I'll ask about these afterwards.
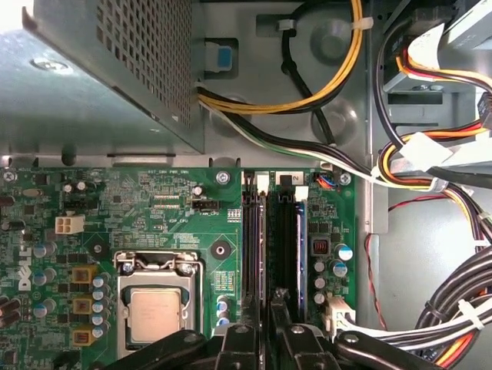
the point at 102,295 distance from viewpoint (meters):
0.176
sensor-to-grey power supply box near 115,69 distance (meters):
0.070
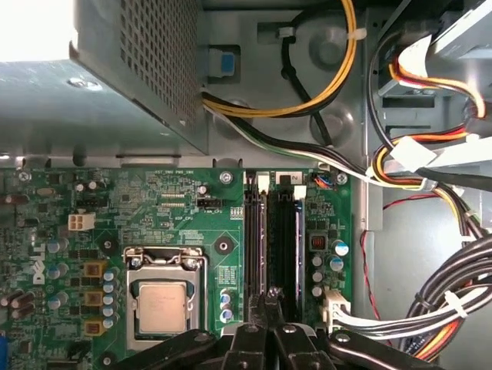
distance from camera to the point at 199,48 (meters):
0.172
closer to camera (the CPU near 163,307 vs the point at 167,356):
point at 167,356
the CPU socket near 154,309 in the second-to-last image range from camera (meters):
0.177
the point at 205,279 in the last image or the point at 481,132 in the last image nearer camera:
point at 481,132 in the last image
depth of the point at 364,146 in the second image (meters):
0.199
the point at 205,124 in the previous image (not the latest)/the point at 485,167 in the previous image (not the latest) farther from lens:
point at 205,124 in the previous image (not the latest)
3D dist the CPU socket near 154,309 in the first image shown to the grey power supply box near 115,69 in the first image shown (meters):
0.147
